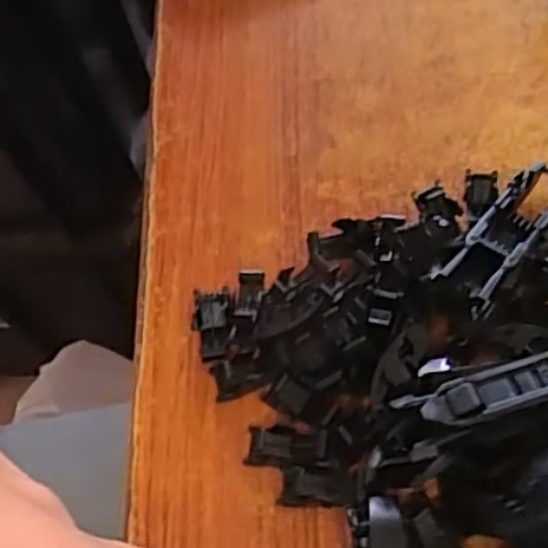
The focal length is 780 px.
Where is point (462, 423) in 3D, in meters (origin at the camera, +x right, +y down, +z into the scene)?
(0.051, 0.040, 0.211)

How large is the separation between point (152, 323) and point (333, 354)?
6.5 centimetres

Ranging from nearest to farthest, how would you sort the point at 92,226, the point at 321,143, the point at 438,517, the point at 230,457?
the point at 438,517
the point at 230,457
the point at 321,143
the point at 92,226

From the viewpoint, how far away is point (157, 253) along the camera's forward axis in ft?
0.938

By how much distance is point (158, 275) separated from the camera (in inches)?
11.08

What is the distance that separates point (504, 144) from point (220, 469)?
0.155 meters

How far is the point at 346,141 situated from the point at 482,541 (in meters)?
0.150

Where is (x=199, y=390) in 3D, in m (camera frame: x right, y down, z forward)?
(-0.024, 0.037, 0.259)

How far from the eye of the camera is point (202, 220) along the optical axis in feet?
0.950

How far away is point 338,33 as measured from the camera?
32.7cm

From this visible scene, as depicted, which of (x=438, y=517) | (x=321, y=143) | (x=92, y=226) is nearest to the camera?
(x=438, y=517)

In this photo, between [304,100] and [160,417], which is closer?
[160,417]

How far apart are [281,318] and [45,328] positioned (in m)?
0.532

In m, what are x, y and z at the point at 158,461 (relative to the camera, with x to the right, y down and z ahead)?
(-0.035, 0.057, 0.249)

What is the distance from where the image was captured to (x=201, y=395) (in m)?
0.258

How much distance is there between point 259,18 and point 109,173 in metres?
0.282

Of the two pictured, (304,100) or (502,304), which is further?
(304,100)

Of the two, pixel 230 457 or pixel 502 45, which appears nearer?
pixel 230 457

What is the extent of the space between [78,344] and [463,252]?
57.6 centimetres

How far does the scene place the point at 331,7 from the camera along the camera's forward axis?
1.096ft

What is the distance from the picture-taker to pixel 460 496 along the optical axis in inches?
8.61

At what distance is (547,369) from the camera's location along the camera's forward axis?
0.217 metres

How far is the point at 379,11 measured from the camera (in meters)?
0.328
